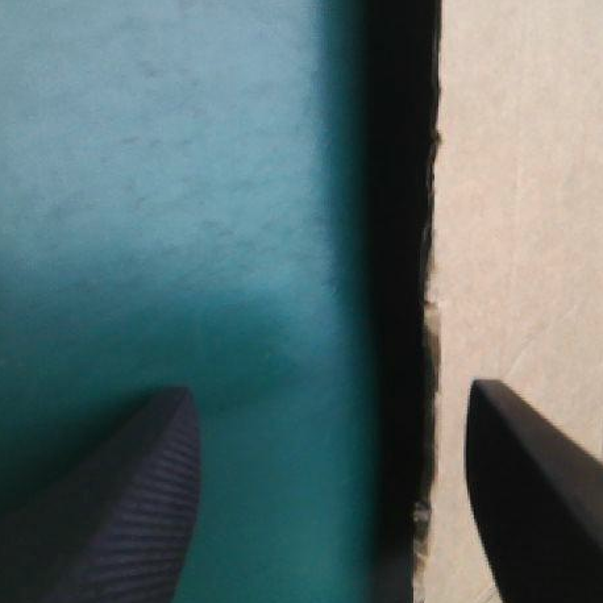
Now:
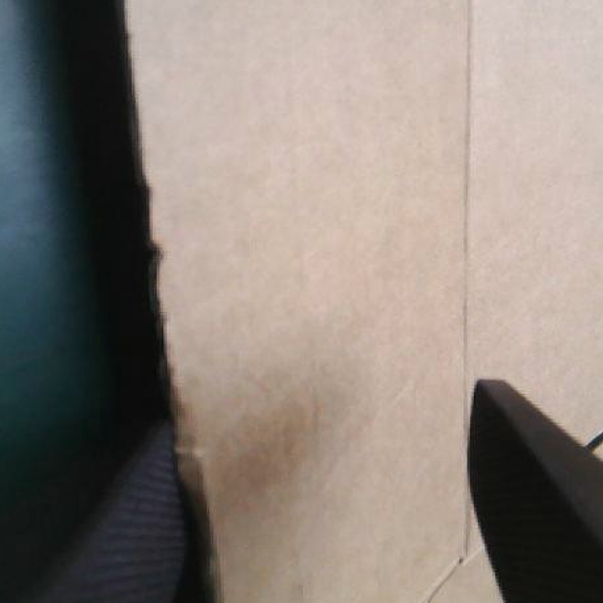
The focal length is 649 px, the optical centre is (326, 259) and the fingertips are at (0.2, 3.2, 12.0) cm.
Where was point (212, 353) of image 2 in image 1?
[457, 228]
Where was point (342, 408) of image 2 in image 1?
[528, 309]
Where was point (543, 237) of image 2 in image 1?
out of view
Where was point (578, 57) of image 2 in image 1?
out of view
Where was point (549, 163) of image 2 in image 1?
out of view
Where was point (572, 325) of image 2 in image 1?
out of view
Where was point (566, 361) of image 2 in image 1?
out of view
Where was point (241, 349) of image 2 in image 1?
[473, 233]
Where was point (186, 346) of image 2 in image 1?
[444, 217]
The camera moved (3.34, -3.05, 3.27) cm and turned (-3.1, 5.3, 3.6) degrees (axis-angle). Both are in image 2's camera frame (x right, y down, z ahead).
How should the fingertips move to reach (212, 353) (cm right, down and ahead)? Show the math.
Match in image 1: (457, 228)
Lens distortion: small
With the camera's turn undone = (457, 228) rotated by (3.1, -5.3, -3.6) degrees = (393, 187)
Parallax in x = 393 - 212 = 181 px
Pixels from centre = 393 - 326 = 67 px
Depth = (focal length * move right - pixels from centre * move ahead) / parallax = (649 * 3.34 - 67 * 3.27) / 181 = (2167.66 - 219.09) / 181 = 1948.57 / 181 = 10.8 cm
Right of the camera = (x - centre x) * depth / focal length = (212 - 326) * 10.8 / 649 = -1.9 cm
Down from the camera = (y - centre y) * depth / focal length = (353 - 259) * 10.8 / 649 = 1.6 cm
Offset = (right, down, depth) - fingertips = (-1.9, 1.6, 10.8) - (0.2, 3.2, 12.0) = (-2.1, -1.6, -1.2) cm
If I closed now, would that point be between the fingertips? no
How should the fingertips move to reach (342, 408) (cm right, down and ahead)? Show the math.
Match in image 1: (528, 309)
Lens distortion: small
With the camera's turn undone = (528, 309) rotated by (3.1, -5.3, -3.6) degrees = (465, 262)
Parallax in y = 262 - 408 = -146 px
Pixels from centre = 262 - 259 = 3 px
Depth = (focal length * move down - pixels from centre * move ahead) / parallax = (649 * (-3.05) - 3 * 3.27) / (-146) = (-1979.45 - 9.81) / (-146) = -1989.26 / (-146) = 13.6 cm
Right of the camera = (x - centre x) * depth / focal length = (342 - 326) * 13.6 / 649 = 0.3 cm
Down from the camera = (y - centre y) * depth / focal length = (408 - 259) * 13.6 / 649 = 3.1 cm
Offset = (right, down, depth) - fingertips = (0.3, 3.1, 13.6) - (0.2, 3.2, 12.0) = (0.1, -0.1, 1.6) cm
If I closed now, would that point be between the fingertips? no
